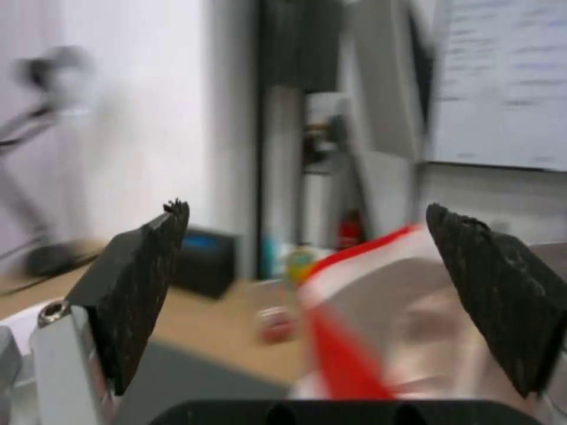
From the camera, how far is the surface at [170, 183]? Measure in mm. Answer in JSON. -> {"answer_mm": 853}
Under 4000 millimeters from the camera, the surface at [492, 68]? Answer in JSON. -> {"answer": true}
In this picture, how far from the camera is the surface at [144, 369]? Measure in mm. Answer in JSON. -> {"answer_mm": 542}
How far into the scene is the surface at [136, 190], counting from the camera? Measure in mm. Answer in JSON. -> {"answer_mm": 904}
